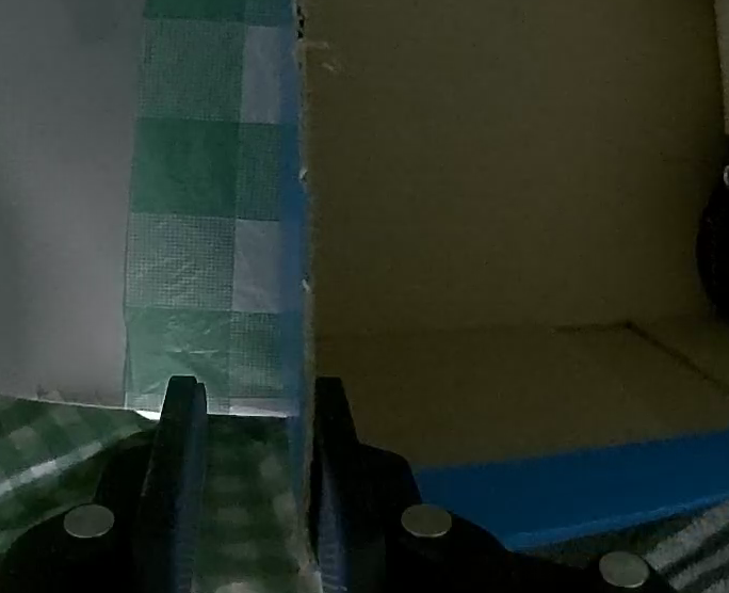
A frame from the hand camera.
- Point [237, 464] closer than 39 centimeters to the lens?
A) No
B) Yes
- A
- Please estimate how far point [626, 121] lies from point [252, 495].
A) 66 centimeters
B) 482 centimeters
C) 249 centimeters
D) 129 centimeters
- A
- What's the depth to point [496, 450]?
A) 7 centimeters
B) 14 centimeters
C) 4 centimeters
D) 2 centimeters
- B
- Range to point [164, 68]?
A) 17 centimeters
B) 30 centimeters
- A
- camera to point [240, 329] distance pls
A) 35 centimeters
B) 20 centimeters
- B
